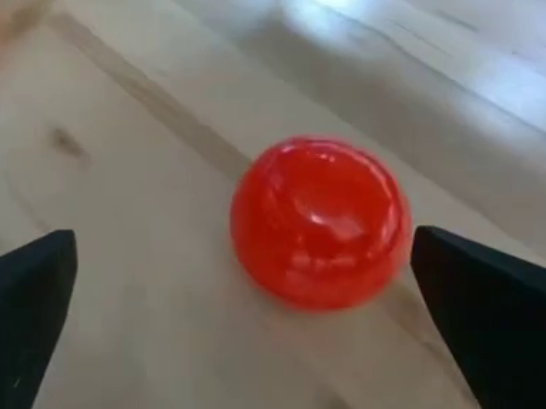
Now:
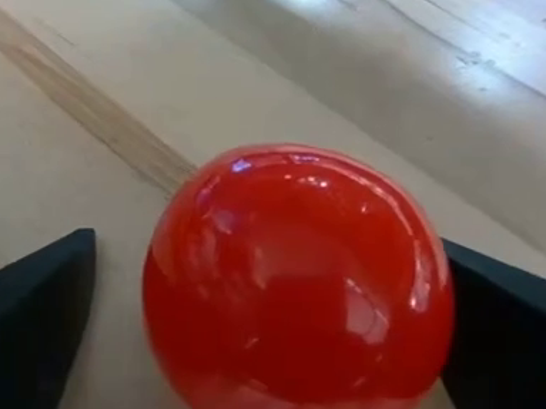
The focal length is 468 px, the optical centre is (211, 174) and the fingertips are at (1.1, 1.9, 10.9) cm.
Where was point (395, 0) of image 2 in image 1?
[396, 38]
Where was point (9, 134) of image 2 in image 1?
[121, 134]
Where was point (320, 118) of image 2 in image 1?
[335, 124]
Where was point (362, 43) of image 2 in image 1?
[369, 70]
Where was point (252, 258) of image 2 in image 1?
[289, 200]
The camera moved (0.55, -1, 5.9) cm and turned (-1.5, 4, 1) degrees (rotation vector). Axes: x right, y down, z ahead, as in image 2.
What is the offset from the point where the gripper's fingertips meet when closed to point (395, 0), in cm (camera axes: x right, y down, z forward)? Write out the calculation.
Same point in image 1: (396, 38)
Lens distortion: small
With the camera's turn undone = (396, 38) rotated by (1.5, -4, -1) degrees = (358, 25)
Parallax in x = 358 - 395 = -37 px
Pixels from centre = 358 - 211 = 147 px
Depth = (focal length · move right - pixels from centre · move ahead) / parallax = (468 · 0.55 - 147 · 5.9) / (-37) = (257.4 - 867.3) / (-37) = -609.9 / (-37) = 16.5 cm
Right of the camera = (x - centre x) · depth / focal length = (395 - 211) · 16.5 / 468 = 6.5 cm
Down from the camera = (y - centre y) · depth / focal length = (0 - 174) · 16.5 / 468 = -6.1 cm
From the fingertips = (right, down, depth) - fingertips = (6.5, -6.1, 16.5) - (1.1, 1.9, 10.9) = (5.4, -8.0, 5.6) cm
Between the fingers? no
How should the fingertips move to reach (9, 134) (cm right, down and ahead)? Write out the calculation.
Same point in image 1: (121, 134)
Lens distortion: small
With the camera's turn undone = (121, 134) rotated by (1.5, -4, -1) degrees = (86, 123)
Parallax in x = 86 - 9 = 77 px
Pixels from centre = 86 - 211 = -125 px
Depth = (focal length · move right - pixels from centre · move ahead) / parallax = (468 · 0.55 - (-125) · 5.9) / 77 = (257.4 - (-737.5)) / 77 = 994.9 / 77 = 12.9 cm
Right of the camera = (x - centre x) · depth / focal length = (9 - 211) · 12.9 / 468 = -5.6 cm
Down from the camera = (y - centre y) · depth / focal length = (134 - 174) · 12.9 / 468 = -1.1 cm
From the fingertips = (right, down, depth) - fingertips = (-5.6, -1.1, 12.9) - (1.1, 1.9, 10.9) = (-6.7, -3.0, 2.0) cm
Between the fingers? no
